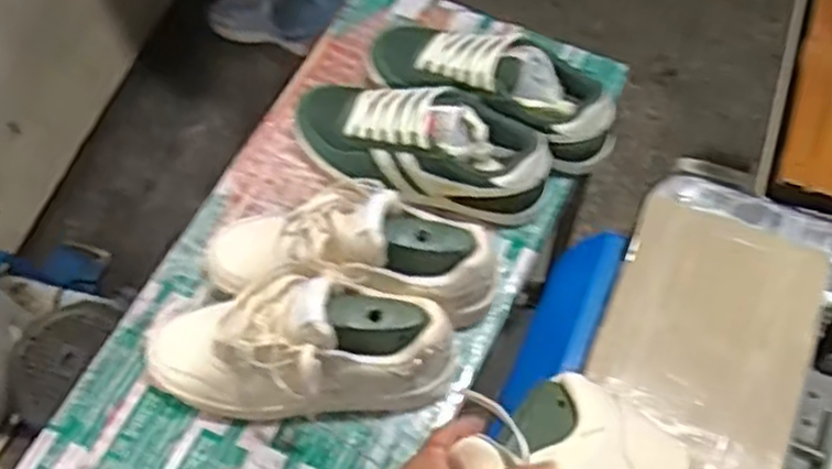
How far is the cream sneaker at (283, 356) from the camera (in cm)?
70.6
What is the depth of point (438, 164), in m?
0.756
